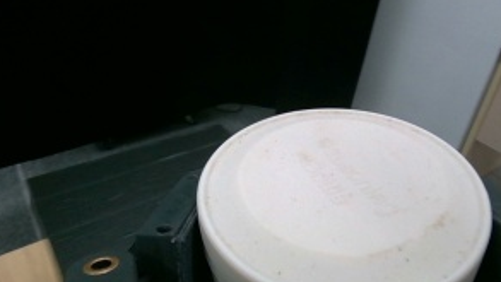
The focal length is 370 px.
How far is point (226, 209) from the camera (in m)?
0.069
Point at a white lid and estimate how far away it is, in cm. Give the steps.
Position in the image: (342, 197)
Opposite edges: (199, 205), (488, 205)
Size in pixels = 488 - 199 = 289 px
Physical size: about 5.5 cm
Distance = focal length * physical size / size in pixels = 370 * 5.5 / 289 = 7.0 cm
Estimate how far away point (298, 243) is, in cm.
6.3
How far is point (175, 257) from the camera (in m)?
0.069
